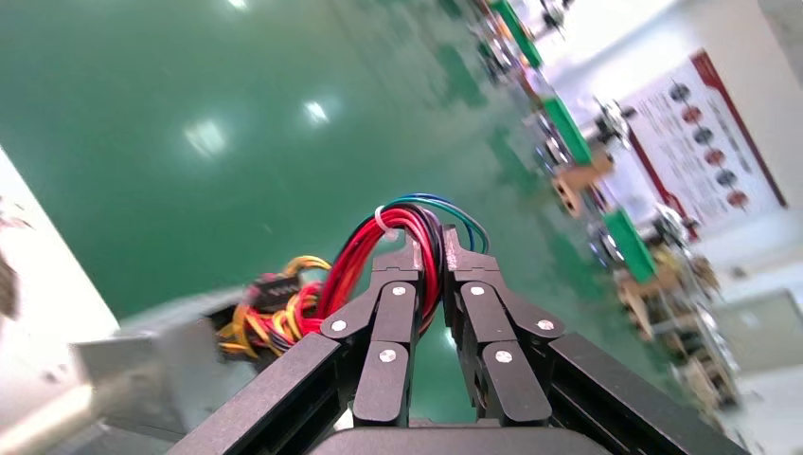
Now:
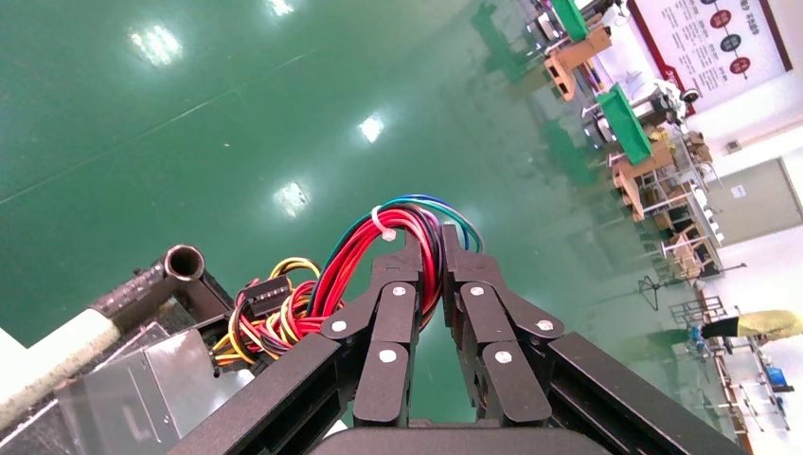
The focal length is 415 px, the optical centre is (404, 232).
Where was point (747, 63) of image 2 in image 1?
[744, 198]
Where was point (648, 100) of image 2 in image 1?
[651, 224]
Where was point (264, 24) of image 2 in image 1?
[312, 134]
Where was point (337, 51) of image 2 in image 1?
[369, 160]
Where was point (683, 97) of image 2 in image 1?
[685, 223]
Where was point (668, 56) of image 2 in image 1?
[668, 185]
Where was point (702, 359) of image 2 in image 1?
out of view
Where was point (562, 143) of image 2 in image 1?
[569, 257]
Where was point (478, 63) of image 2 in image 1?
[491, 178]
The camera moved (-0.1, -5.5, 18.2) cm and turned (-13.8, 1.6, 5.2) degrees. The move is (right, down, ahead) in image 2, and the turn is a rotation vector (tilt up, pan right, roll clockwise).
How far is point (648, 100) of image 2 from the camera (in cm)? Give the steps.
Same point in image 1: (651, 224)
Lens distortion: small
Without the rotation = (651, 224) rotated by (13.8, -1.6, -5.2) degrees = (639, 100)
Parallax in x = 639 - 648 = -9 px, too small to triangulate
Depth ~ 474.9 cm
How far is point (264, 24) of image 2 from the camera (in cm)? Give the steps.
Same point in image 1: (312, 134)
Lens distortion: small
Without the rotation = (312, 134) rotated by (13.8, -1.6, -5.2) degrees = (277, 29)
Parallax in x = 277 - 264 = 13 px
Pixels from centre = 277 - 404 = -127 px
Depth = (focal length * move right - pixels from centre * move ahead) / parallax = (415 * (-0.1) - (-127) * 18.2) / 13 = (-41.5 - (-2311.4)) / 13 = 2269.9 / 13 = 174.6 cm
